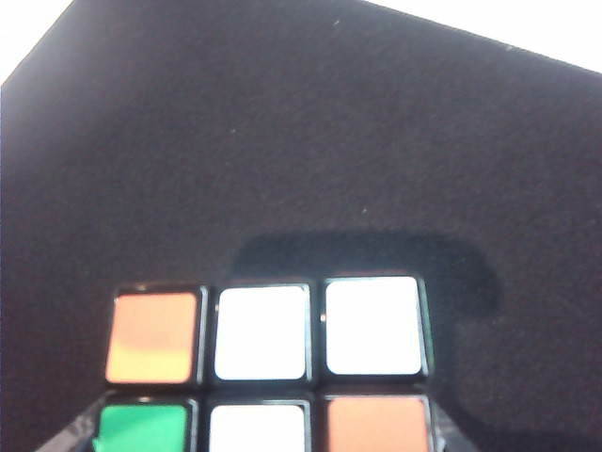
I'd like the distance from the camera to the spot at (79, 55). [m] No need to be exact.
0.18 metres
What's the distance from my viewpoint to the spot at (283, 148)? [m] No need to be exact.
0.15 metres
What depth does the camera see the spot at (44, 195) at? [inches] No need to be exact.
6 inches
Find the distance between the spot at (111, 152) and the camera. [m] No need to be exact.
0.16 metres
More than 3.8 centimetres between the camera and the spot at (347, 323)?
Yes
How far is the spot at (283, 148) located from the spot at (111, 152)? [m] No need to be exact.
0.07 metres
